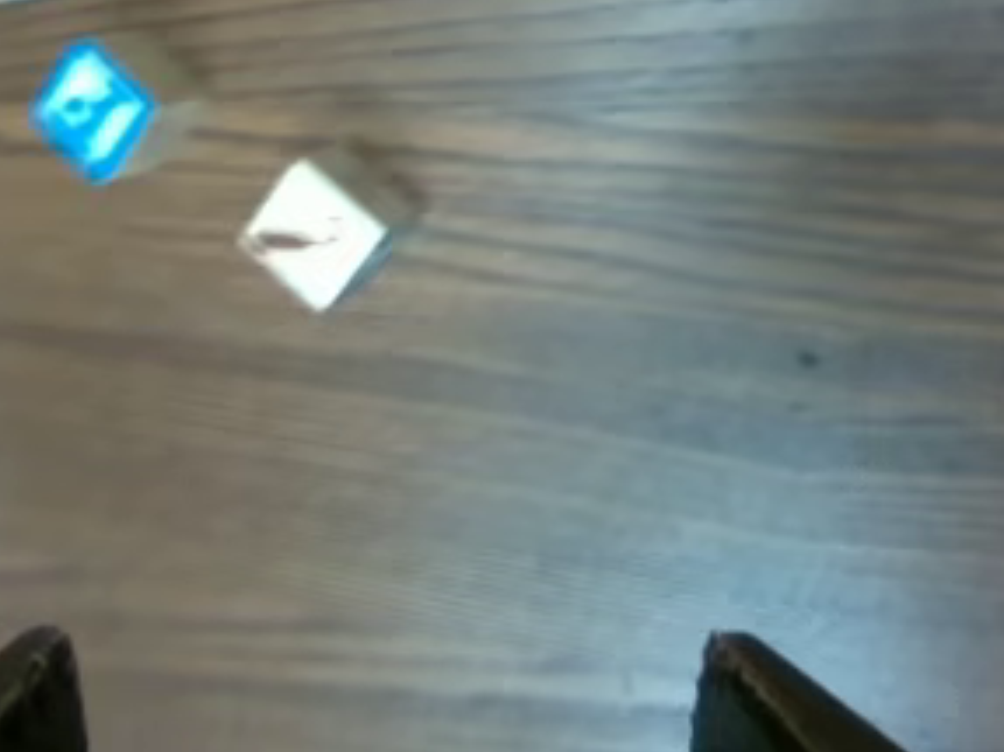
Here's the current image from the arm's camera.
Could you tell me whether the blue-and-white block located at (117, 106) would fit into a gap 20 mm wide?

no

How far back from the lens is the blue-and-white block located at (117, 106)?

That's 308 mm.

